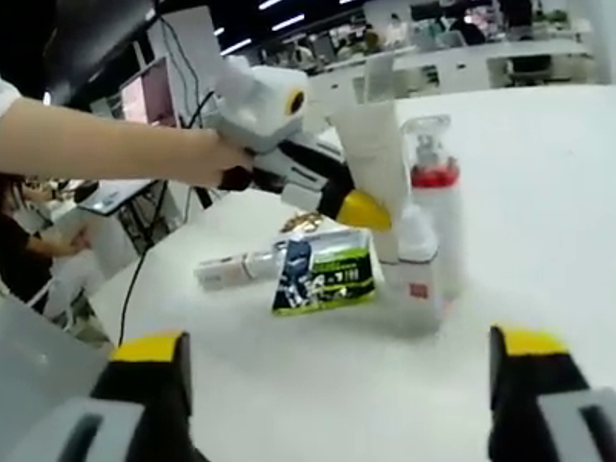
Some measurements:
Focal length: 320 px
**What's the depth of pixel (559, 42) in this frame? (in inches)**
70.7

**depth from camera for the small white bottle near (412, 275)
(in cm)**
23.0

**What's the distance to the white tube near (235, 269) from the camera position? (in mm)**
419

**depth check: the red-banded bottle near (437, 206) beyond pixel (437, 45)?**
no

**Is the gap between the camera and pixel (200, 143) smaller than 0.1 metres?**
no

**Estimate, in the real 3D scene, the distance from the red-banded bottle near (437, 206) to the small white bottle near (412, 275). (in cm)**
5.7

